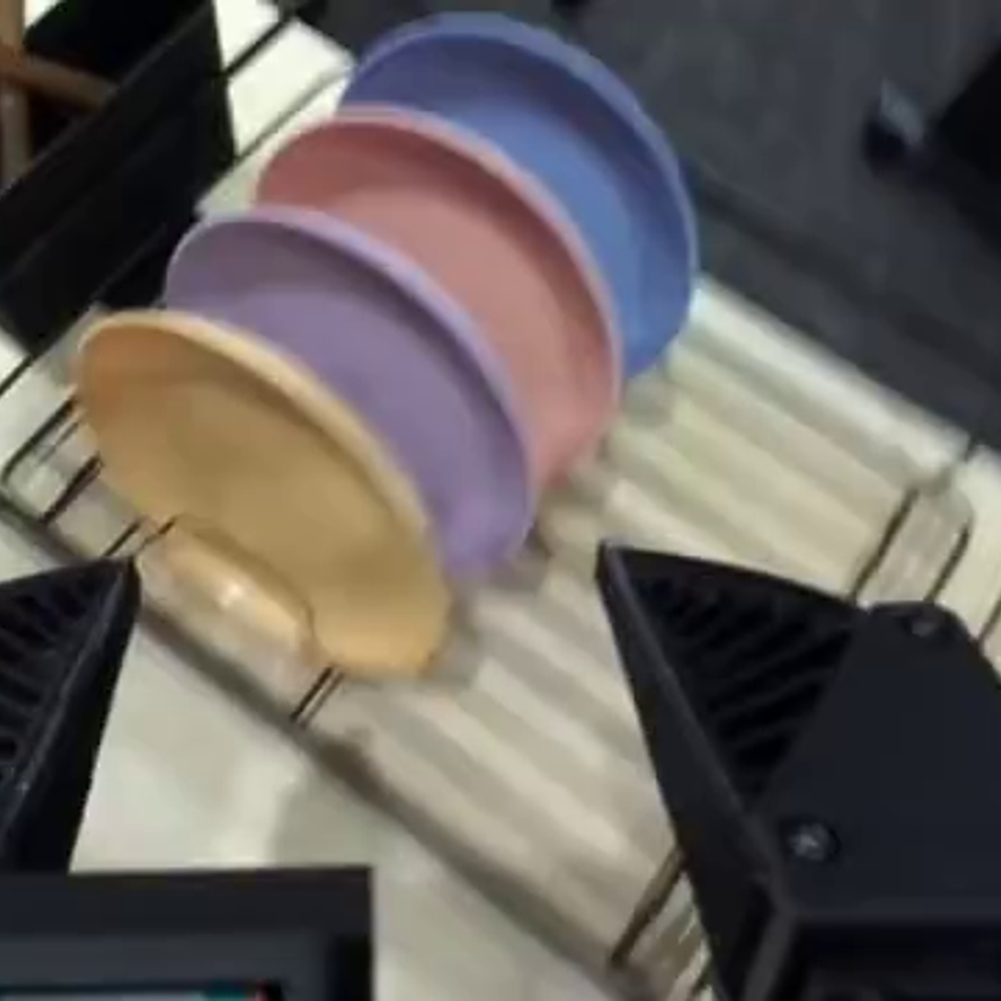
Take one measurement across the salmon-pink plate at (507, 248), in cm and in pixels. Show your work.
True size ≈ 15.5 cm
Edges: (328, 121), (612, 411)
Size in the image = √((612 - 328)² + (411 - 121)²) = 406 px
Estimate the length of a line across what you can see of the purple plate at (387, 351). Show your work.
True size ≈ 15.6 cm
Edges: (222, 218), (532, 513)
Size in the image = √((532 - 222)² + (513 - 218)²) = 428 px
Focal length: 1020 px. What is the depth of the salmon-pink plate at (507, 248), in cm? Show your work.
Distance = focal length × true size / size in the image = 1020 × 15.5 / 406 = 38.9 cm
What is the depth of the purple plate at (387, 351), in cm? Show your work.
Distance = focal length × true size / size in the image = 1020 × 15.6 / 428 = 37.2 cm
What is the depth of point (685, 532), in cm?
48.1
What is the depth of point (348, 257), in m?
0.354
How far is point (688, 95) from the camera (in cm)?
168.1
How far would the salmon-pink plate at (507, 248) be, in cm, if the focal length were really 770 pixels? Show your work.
Distance = focal length × true size / size in the image = 770 × 15.5 / 406 = 29.4 cm
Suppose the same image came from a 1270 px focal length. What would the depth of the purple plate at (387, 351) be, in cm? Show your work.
Distance = focal length × true size / size in the image = 1270 × 15.6 / 428 = 46.3 cm
